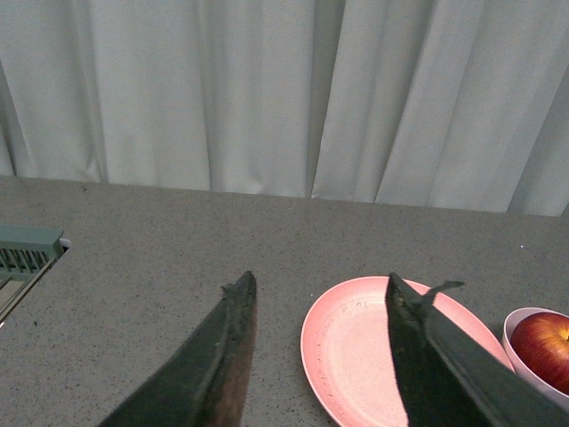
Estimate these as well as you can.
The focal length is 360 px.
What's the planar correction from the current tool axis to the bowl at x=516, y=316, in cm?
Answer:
It's 27.1 centimeters right and 24.6 centimeters down.
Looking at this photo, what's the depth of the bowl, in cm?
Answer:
Approximately 42.3 centimeters.
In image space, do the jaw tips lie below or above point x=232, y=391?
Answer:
In the photo, the jaw tips are above point x=232, y=391.
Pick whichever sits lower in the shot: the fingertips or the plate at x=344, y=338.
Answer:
The plate at x=344, y=338 is lower in the shot.
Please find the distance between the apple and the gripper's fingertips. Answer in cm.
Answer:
38.3 centimeters from the fingertips.
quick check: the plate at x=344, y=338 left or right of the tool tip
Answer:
Looks like right.
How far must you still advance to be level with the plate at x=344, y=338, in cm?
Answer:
21.1 centimeters forward.
